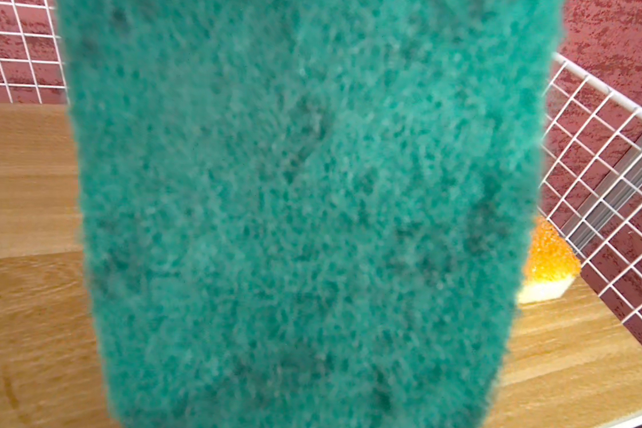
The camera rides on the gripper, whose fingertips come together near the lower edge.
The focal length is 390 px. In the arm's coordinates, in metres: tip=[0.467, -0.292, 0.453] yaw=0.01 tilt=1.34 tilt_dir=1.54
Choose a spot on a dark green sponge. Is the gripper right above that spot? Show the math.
Dark green sponge: at (308, 73)
Where the gripper would land: (294, 415)
Gap right in the image: about -0.013 m (as if seen from straight overhead; perspective puts the point's pixel right of the landing spot)
Gap up in the image: about 0.008 m
Image right, in the arm's axes = (cos(yaw), sin(yaw)) = (cos(0.01), sin(0.01)) = (1.000, 0.010)
Image up, in the arm's axes = (-sin(yaw), cos(yaw)) = (-0.010, 1.000)
Move = gap right * image right + gap up * image up = -0.013 * (1.000, 0.010) + 0.008 * (-0.010, 1.000) = (-0.013, 0.008) m
Goal = tip + move = (0.467, -0.292) + (-0.013, 0.008) = (0.454, -0.284) m
Length of the move = sqrt((-0.013)^2 + 0.008^2) = 0.015 m
Lined up (within 0.02 m)? 0.015 < 0.02, so yes
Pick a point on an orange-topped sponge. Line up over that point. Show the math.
Orange-topped sponge: at (552, 269)
Where the gripper would land: (294, 415)
Gap right in the image: about 0.108 m
Gap up in the image: about 0.061 m
Image right, in the arm's axes = (cos(yaw), sin(yaw)) = (cos(0.01), sin(0.01)) = (1.000, 0.010)
Image up, in the arm's axes = (-sin(yaw), cos(yaw)) = (-0.010, 1.000)
Move = gap right * image right + gap up * image up = 0.108 * (1.000, 0.010) + 0.061 * (-0.010, 1.000) = (0.107, 0.062) m
Goal = tip + move = (0.467, -0.292) + (0.107, 0.062) = (0.574, -0.230) m
Length of the move = sqrt(0.107^2 + 0.062^2) = 0.124 m
Lined up before moving (within 0.02 m)? 0.124 >= 0.02, so no
